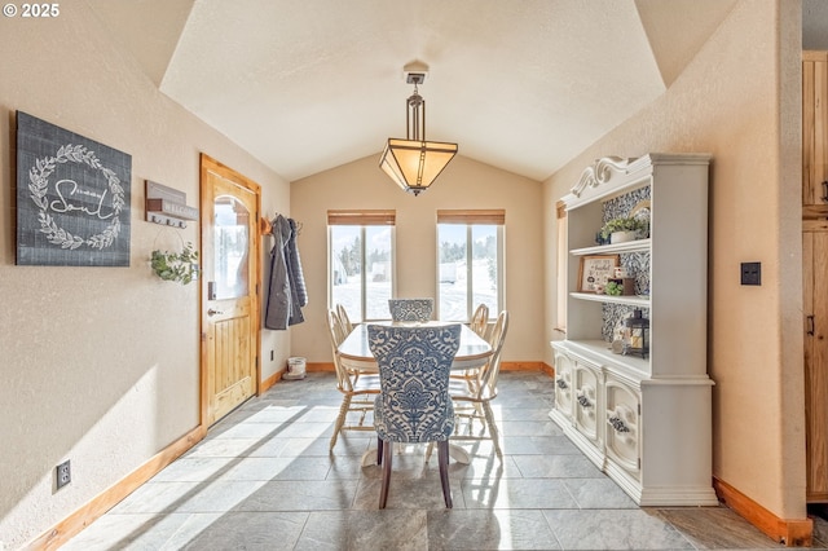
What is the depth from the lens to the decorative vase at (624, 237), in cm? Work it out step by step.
Edges: (610, 239), (638, 234)
Physical size across the view ≈ 18.4 cm
Apparent size = √((638 - 610)² + (239 - 234)²) = 28 px
Focal length ≈ 400 px
Depth = focal length · physical size / apparent size = 400 · 18.4 / 28 = 262.9 cm
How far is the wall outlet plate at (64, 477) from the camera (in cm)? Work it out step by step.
Edges: (69, 459), (56, 490)
Physical size across the view ≈ 15.4 cm
Apparent size = √((69 - 56)² + (490 - 459)²) = 34 px
Depth = focal length · physical size / apparent size = 400 · 15.4 / 34 = 181.2 cm
